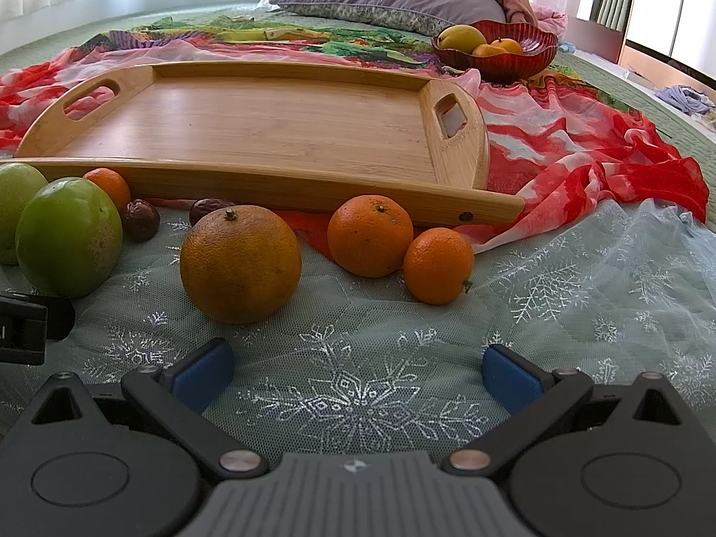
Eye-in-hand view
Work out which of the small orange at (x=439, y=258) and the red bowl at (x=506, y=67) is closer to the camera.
The small orange
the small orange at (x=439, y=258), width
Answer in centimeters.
3.0 centimeters
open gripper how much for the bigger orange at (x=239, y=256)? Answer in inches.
1.9 inches
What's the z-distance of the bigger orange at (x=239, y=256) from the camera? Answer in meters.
0.140 meters
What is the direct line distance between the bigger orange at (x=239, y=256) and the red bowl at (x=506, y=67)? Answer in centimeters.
53.6 centimeters
